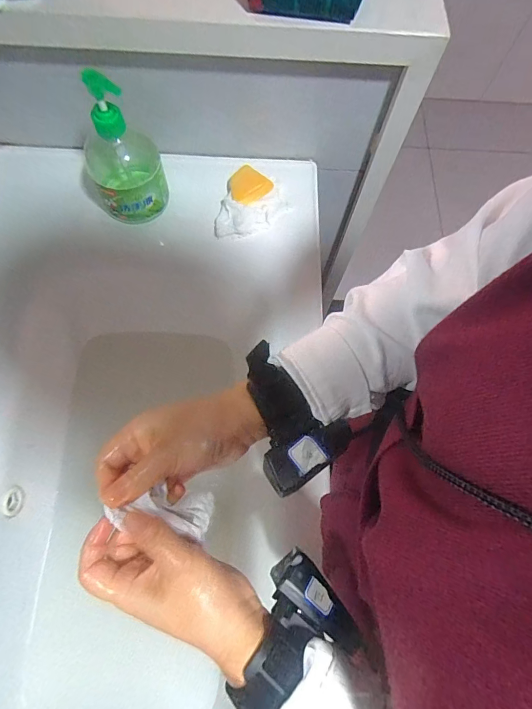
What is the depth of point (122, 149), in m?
0.392
